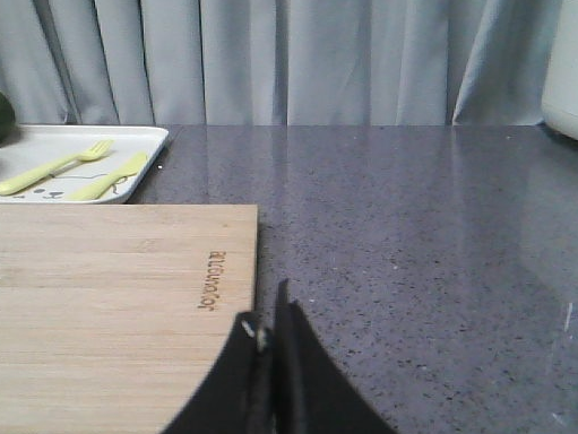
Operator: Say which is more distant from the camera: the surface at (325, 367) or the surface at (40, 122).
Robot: The surface at (40, 122).
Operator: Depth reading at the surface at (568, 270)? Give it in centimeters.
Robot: Approximately 38.1cm.
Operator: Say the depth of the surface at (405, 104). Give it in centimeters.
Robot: Approximately 74.2cm.
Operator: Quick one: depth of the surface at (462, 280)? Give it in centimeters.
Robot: Approximately 36.4cm.
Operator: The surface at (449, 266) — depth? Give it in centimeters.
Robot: Approximately 38.2cm.
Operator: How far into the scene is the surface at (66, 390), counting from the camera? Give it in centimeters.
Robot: Approximately 23.3cm.
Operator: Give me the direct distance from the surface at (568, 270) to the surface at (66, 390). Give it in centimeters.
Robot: Approximately 31.6cm.
